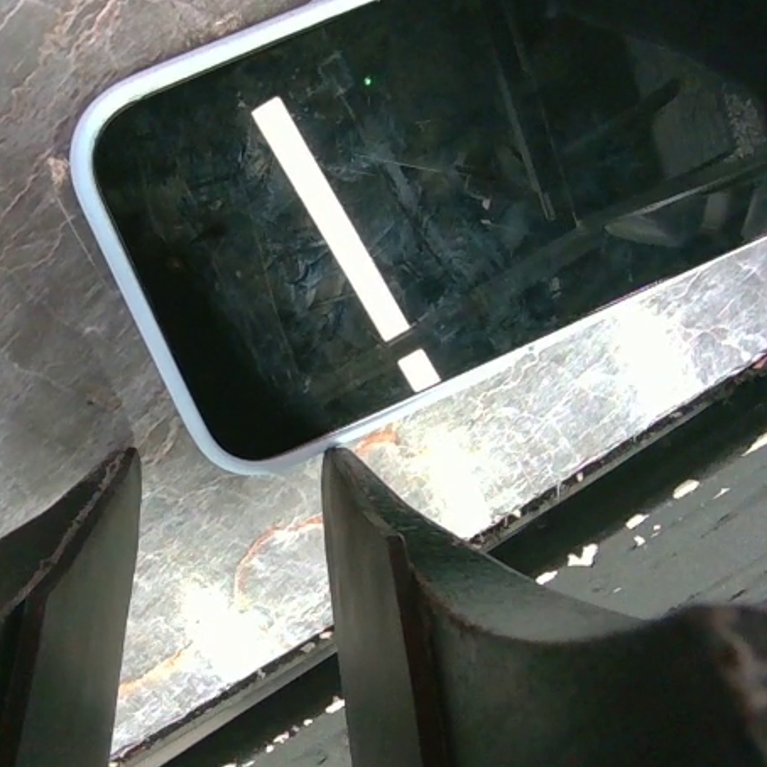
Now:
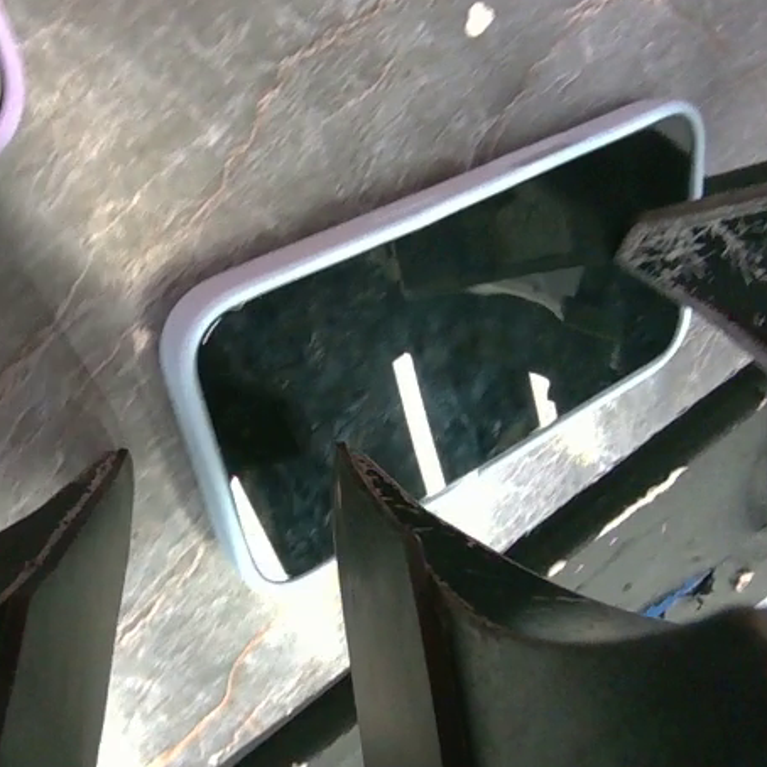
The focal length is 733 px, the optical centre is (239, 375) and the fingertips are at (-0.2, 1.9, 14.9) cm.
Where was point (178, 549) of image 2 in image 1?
[145, 423]
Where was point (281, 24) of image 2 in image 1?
out of view
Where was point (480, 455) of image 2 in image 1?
[534, 323]
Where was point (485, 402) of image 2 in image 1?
[529, 250]
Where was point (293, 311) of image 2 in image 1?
[214, 109]
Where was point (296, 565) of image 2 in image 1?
[272, 440]
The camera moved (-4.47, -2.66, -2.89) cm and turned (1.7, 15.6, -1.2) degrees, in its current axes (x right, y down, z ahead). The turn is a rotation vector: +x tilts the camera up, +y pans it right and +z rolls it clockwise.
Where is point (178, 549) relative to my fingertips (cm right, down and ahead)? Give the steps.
Match in image 1: (145, 423)
Lens distortion: small
Without the rotation = (145, 423) rotated by (-1.7, -15.6, 1.2) degrees = (-73, 445)
Disparity in x = -73 − 178 = -251 px
Pixels from centre = -73 − 239 = -312 px
Depth = (focal length × move right − pixels from centre × move ahead) / disparity = (733 × (-4.47) − (-312) × (-2.89)) / (-251) = (-3276.51 − 901.68) / (-251) = -4178.19 / (-251) = 16.6 cm
Right of the camera = (x − centre x) × depth / focal length = (178 − 239) × 16.6 / 733 = -1.4 cm
Down from the camera = (y − centre y) × depth / focal length = (549 − 375) × 16.6 / 733 = 3.9 cm
From the fingertips = (right, down, depth) − fingertips = (-1.4, 3.9, 16.6) − (-0.2, 1.9, 14.9) = (-1.2, 2.0, 1.7) cm
Is that point where the fingertips would close? no
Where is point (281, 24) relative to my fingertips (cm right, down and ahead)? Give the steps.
Match in image 1: out of view, so can't triangulate
Estimated depth ≈ 13.4 cm
Right of the camera = (x − centre x) × depth / focal length = (281 − 239) × 13.4 / 733 = 0.8 cm
Down from the camera = (y − centre y) × depth / focal length = (24 − 375) × 13.4 / 733 = -6.4 cm
From the fingertips = (right, down, depth) − fingertips = (0.8, -6.4, 13.4) − (-0.2, 1.9, 14.9) = (1.0, -8.3, -1.5) cm
Is that point where the fingertips would close? no
